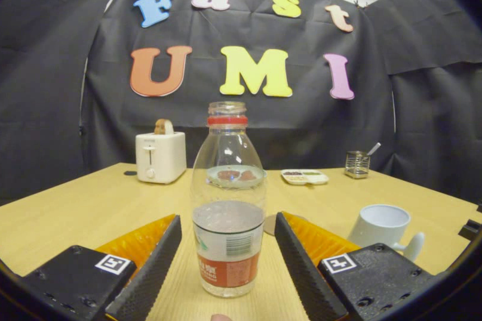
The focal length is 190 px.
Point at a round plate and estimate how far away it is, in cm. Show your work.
Pixel: (220, 182)
Opposite edges: (207, 176), (265, 176)
Apparent size = 265 - 207 = 58 px
Real size ≈ 4.6 cm
Distance = focal length * real size / apparent size = 190 * 4.6 / 58 = 15.1 cm
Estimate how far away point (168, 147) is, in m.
0.571
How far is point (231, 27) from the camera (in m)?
0.884
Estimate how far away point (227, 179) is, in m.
0.139
